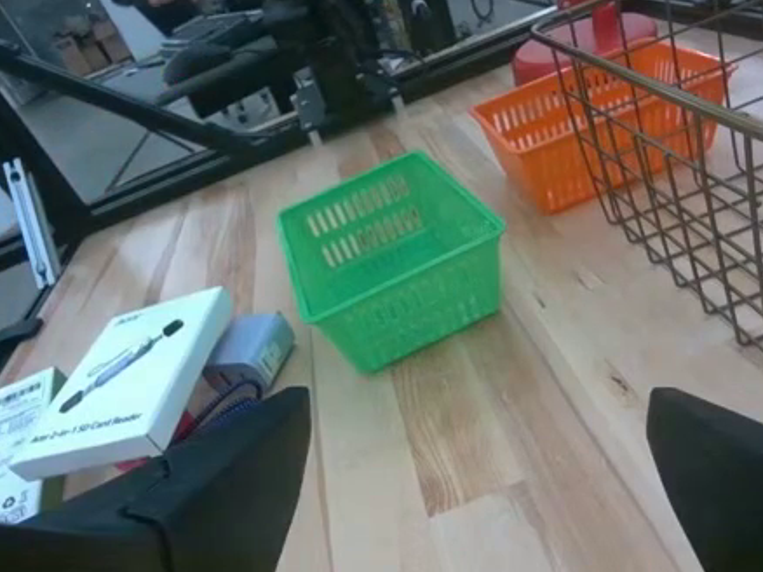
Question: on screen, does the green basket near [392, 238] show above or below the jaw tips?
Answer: above

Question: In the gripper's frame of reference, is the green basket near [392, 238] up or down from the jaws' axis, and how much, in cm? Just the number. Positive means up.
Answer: -4.1

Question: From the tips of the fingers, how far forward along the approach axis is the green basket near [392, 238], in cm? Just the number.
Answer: 31.5

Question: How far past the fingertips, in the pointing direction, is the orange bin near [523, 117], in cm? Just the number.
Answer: 37.2

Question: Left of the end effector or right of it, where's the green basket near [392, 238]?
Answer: left

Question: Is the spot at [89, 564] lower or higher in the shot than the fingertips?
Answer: lower

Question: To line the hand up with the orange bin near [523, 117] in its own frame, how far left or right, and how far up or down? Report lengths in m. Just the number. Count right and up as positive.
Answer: [+0.064, +0.042]

